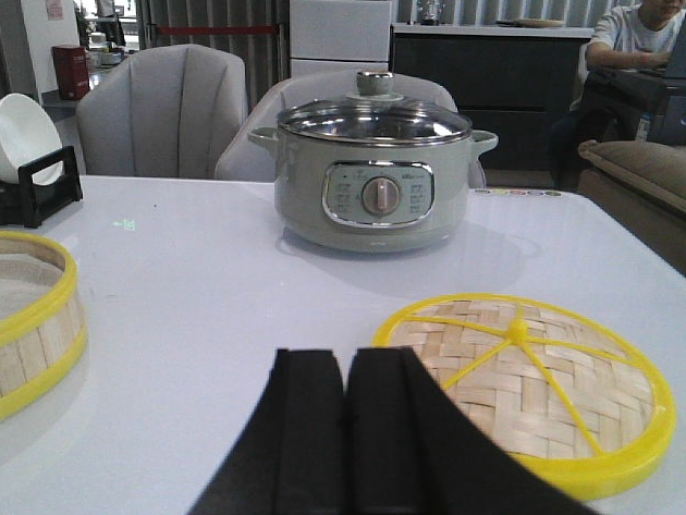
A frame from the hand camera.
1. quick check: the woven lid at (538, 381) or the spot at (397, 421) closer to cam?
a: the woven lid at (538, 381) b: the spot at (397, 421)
b
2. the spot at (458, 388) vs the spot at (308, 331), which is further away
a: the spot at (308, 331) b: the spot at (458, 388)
a
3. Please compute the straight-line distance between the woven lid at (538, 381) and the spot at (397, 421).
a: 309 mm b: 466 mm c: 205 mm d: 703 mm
a
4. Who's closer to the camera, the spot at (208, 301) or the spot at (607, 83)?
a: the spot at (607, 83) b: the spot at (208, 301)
b
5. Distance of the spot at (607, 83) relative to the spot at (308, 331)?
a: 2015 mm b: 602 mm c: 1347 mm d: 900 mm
a
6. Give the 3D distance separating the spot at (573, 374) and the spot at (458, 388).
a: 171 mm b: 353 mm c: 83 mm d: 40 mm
c
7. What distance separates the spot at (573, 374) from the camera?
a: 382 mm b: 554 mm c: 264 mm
a
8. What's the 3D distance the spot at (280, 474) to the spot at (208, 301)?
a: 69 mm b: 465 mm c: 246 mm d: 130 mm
b
